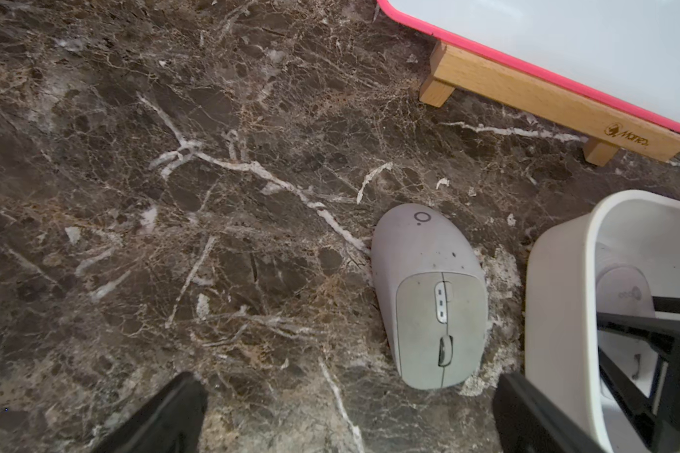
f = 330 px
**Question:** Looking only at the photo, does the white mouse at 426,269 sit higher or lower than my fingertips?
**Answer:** Higher

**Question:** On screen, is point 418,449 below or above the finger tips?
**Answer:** Below

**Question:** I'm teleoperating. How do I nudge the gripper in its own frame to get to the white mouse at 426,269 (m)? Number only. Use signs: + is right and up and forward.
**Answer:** (+0.045, -0.031, +0.092)

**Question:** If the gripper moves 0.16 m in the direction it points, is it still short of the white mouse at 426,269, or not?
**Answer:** No

